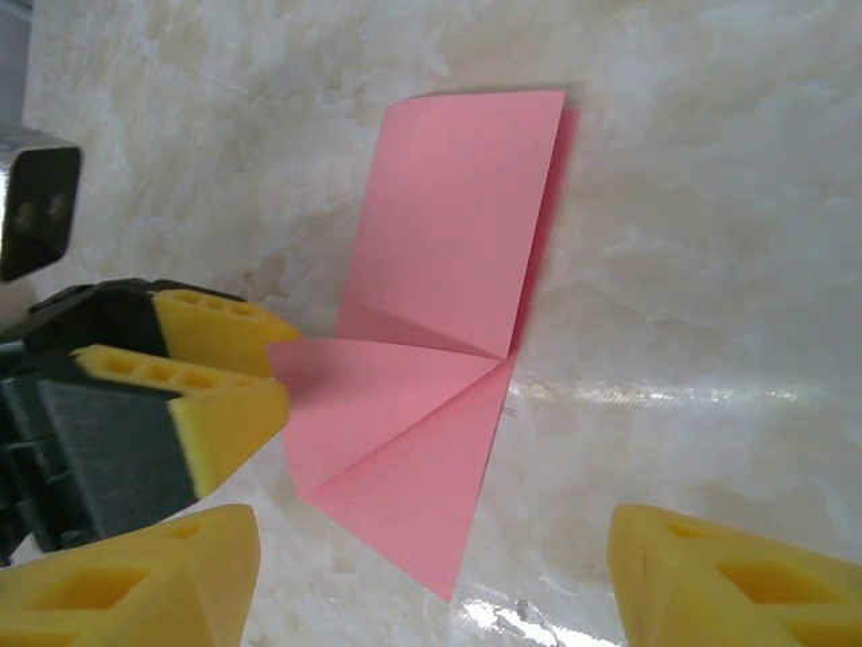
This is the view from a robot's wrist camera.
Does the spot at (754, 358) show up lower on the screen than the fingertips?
no
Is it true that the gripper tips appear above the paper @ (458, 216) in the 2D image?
no
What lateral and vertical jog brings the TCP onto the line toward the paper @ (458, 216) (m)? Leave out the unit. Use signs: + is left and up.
[-0.011, 0.020]
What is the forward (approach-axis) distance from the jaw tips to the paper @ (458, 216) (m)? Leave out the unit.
0.147
